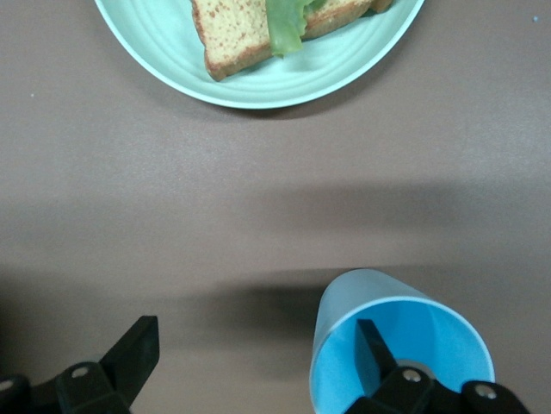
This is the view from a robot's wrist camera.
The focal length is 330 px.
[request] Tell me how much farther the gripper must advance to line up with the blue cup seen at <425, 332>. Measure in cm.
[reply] roughly 2.6 cm
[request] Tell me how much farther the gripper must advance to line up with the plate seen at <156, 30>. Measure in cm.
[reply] roughly 5.2 cm
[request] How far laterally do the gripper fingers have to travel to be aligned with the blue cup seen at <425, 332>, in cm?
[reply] right by 9.5 cm
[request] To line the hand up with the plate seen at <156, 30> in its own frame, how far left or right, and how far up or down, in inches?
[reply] left by 2.5 in / up by 6.6 in
